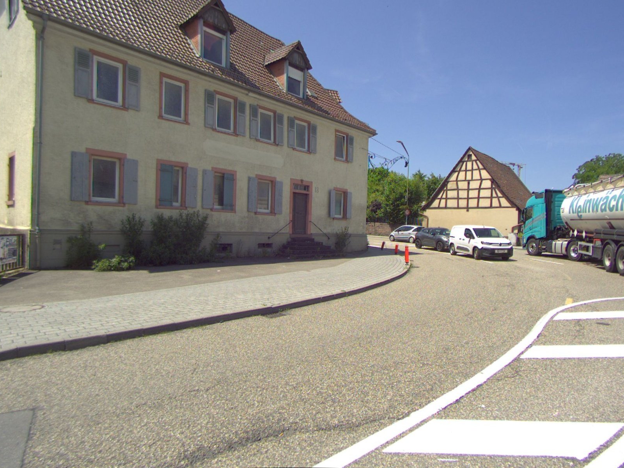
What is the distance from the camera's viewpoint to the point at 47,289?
8008mm

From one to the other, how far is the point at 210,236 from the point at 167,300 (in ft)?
28.0

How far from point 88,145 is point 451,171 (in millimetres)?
33330

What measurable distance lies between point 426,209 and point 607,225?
78.4ft

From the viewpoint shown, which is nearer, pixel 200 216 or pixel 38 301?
pixel 38 301

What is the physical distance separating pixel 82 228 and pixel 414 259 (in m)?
14.3

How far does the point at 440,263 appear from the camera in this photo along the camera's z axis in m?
17.0

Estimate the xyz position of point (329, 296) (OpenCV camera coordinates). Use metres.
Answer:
(0.38, 1.34, 8.59)

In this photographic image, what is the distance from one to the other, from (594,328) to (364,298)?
4019mm

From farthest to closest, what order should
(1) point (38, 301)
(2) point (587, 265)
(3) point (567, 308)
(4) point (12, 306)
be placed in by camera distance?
(2) point (587, 265) > (3) point (567, 308) > (1) point (38, 301) > (4) point (12, 306)

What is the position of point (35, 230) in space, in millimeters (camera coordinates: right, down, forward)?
(-8153, -95, 10931)

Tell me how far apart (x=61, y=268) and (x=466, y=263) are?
1581 centimetres

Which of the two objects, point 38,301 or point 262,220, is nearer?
point 38,301

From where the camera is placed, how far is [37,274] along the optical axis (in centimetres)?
984

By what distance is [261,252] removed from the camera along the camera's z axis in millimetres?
17481

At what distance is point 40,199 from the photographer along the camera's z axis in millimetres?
11169

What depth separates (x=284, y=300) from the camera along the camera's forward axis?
7621mm

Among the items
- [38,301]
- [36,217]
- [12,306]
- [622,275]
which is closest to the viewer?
[12,306]

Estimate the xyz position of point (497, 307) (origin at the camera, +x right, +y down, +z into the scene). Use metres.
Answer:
(3.75, 1.43, 7.98)

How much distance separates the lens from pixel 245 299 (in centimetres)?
742

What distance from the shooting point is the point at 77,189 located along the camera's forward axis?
11845mm

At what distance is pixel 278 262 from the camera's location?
14412 millimetres
